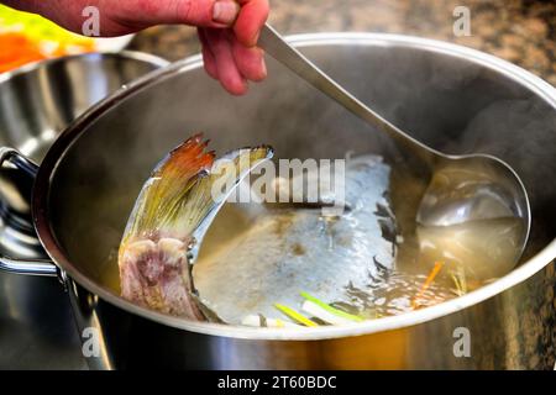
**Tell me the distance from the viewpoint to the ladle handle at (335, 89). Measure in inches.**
Looking through the camera, the ladle handle at (335, 89) is about 32.0 inches away.

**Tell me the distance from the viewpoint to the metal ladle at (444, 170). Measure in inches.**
Looking through the camera, the metal ladle at (444, 170) is about 33.7 inches away.

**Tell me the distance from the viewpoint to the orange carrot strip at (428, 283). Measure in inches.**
Looking through the camera, the orange carrot strip at (428, 283) is about 32.0 inches away.

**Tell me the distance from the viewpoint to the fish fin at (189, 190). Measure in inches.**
Looking through the camera, the fish fin at (189, 190) is about 28.7 inches away.

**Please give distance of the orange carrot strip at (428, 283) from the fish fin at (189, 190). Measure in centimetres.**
The straight-line distance between the orange carrot strip at (428, 283) and the fish fin at (189, 190) is 19.4 centimetres.

